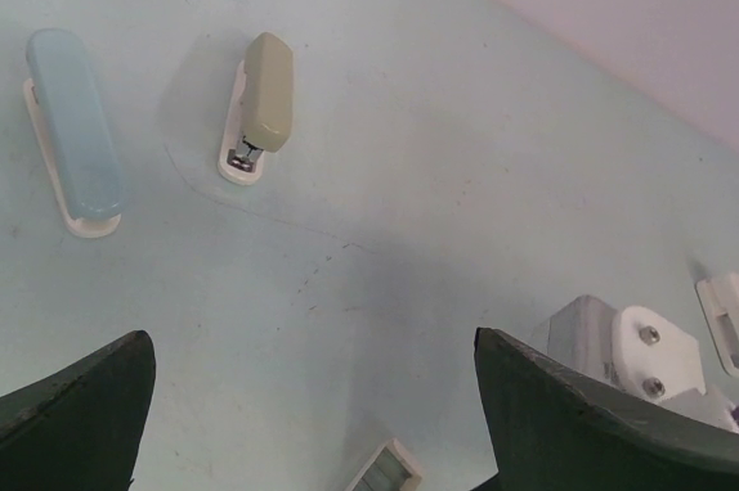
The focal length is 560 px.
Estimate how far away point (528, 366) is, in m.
0.114
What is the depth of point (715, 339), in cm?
56.9
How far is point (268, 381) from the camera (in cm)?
32.8
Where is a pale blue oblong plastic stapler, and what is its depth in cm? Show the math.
Pixel: (61, 84)
Endpoints: (41, 29), (104, 235)
Span in pixels = sqrt((104 - 41)**2 + (235 - 29)**2) = 215 px
Real span ~ 11.1 cm
Depth = focal length * real span / span in pixels = 560 * 11.1 / 215 = 28.9 cm
